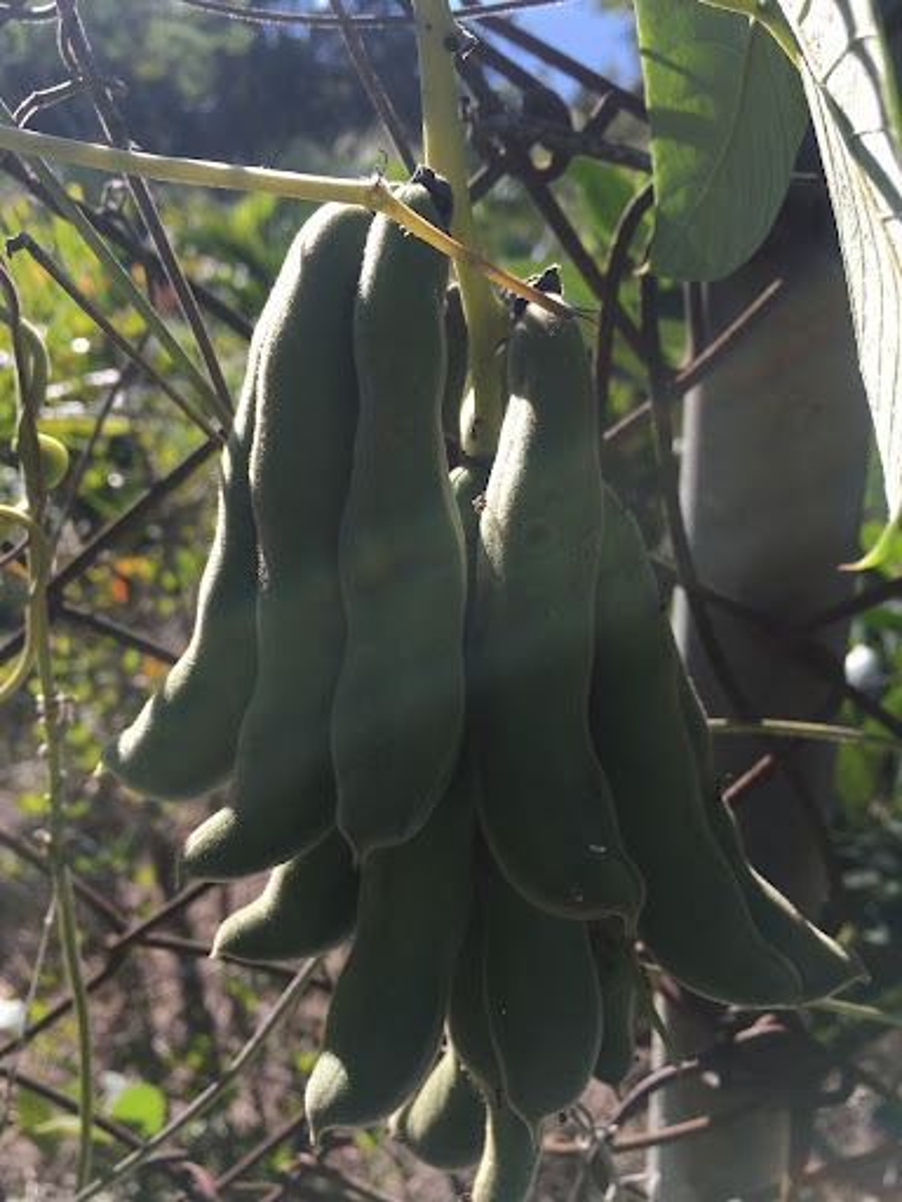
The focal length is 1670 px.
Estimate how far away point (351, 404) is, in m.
0.28
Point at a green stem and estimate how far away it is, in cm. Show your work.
Pixel: (64, 902)
Edge pixels: (41, 606), (88, 1179)
Size in pixels = sqrt((88 - 41)^2 + (1179 - 606)^2) = 575 px
True size: about 13.6 cm
Depth = focal length * true size / size in pixels = 1670 * 13.6 / 575 = 39.5 cm
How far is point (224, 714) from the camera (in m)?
0.29
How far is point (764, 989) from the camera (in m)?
0.28
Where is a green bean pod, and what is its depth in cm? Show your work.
Pixel: (398, 550)
Edge pixels: (388, 846), (412, 184)
Size in pixels = sqrt((412 - 388)^2 + (846 - 184)^2) = 662 px
True size: about 10.7 cm
Depth = focal length * true size / size in pixels = 1670 * 10.7 / 662 = 27.0 cm
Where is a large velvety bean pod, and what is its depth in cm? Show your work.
Pixel: (294, 557)
Edge pixels: (266, 867), (332, 205)
Size in pixels = sqrt((332 - 266)^2 + (867 - 205)^2) = 665 px
True size: about 11.2 cm
Depth = focal length * true size / size in pixels = 1670 * 11.2 / 665 = 28.1 cm
